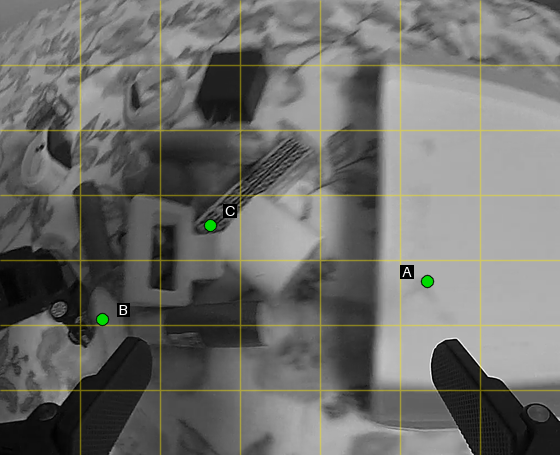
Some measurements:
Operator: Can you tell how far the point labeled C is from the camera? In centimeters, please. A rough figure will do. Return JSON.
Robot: {"value_cm": 19}
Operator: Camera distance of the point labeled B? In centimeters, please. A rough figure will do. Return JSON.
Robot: {"value_cm": 19}
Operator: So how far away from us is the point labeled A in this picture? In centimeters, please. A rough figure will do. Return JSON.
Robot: {"value_cm": 17}
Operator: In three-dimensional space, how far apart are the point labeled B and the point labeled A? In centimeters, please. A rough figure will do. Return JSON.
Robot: {"value_cm": 20}
